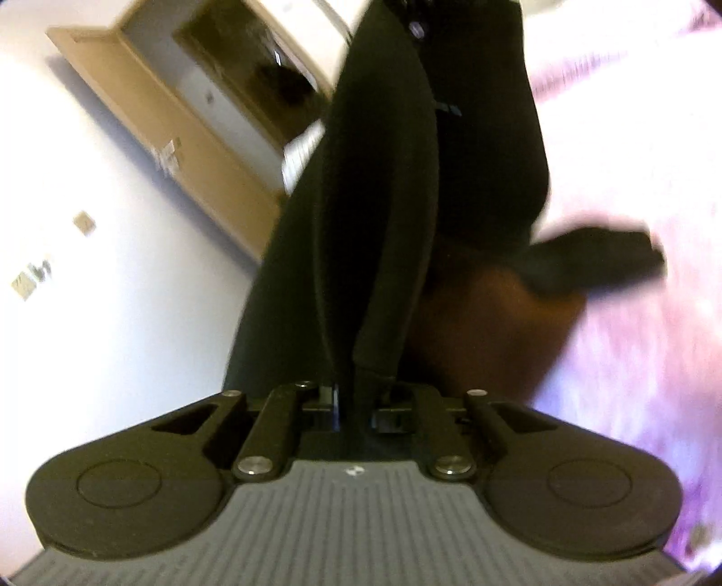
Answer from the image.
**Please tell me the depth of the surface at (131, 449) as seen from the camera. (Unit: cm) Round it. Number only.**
6

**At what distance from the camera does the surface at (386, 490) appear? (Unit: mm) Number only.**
58

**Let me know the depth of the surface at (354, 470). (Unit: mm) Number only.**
64

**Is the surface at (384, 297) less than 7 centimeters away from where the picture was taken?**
nope

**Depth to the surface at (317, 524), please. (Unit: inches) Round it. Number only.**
2

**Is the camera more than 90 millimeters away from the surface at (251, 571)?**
nope

